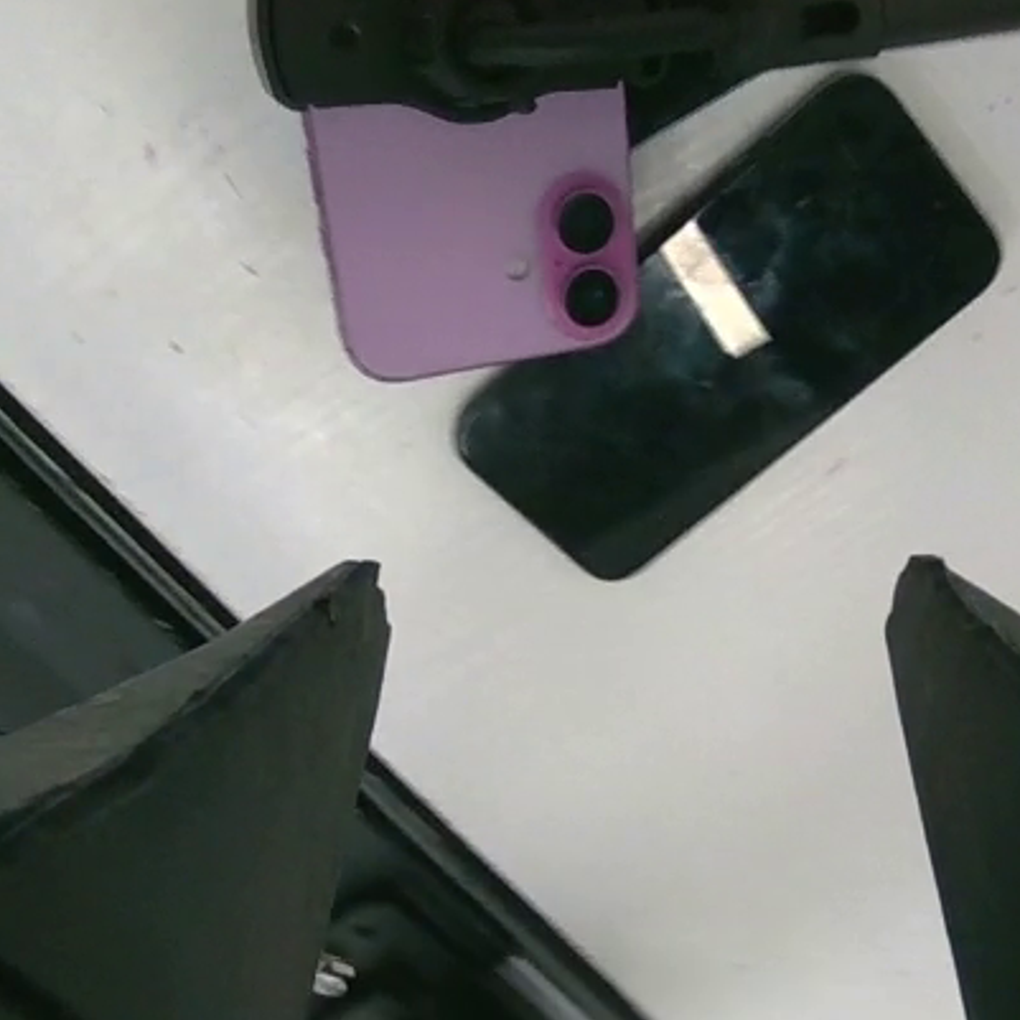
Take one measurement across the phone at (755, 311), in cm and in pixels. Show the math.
True size ≈ 14.7 cm
Edge pixels: (517, 509), (938, 161)
Size in pixels = √((938 − 517)² + (509 − 161)²) = 546 px
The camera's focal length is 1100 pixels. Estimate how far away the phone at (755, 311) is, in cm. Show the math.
Depth = focal length × true size ÷ size in pixels = 1100 × 14.7 ÷ 546 = 29.6 cm
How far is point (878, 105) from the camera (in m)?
0.276
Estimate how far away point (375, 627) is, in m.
0.146
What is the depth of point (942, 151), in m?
0.289
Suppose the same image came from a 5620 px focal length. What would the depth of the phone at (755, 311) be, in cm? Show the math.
Depth = focal length × true size ÷ size in pixels = 5620 × 14.7 ÷ 546 = 151.3 cm
